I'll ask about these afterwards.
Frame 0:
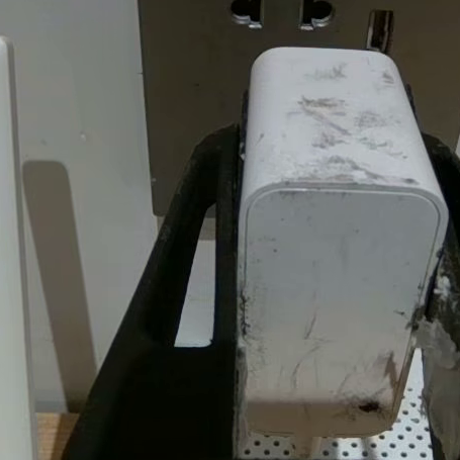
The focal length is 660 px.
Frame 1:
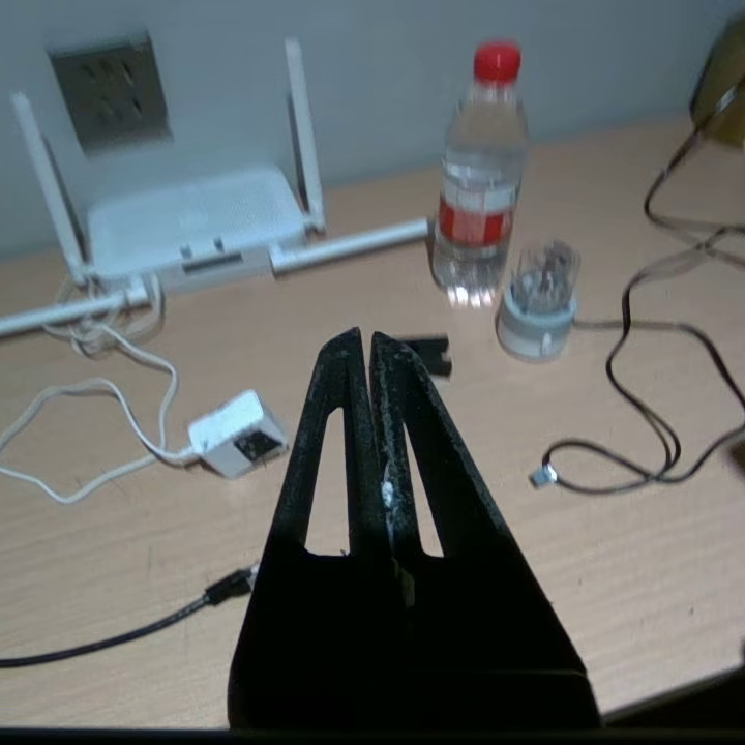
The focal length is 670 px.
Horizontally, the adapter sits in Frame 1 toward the left.
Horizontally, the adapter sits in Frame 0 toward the right.
